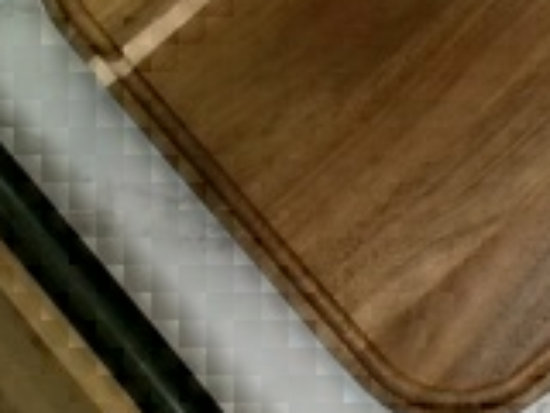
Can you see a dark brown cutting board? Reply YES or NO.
YES.
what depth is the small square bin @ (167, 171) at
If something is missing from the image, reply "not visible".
not visible
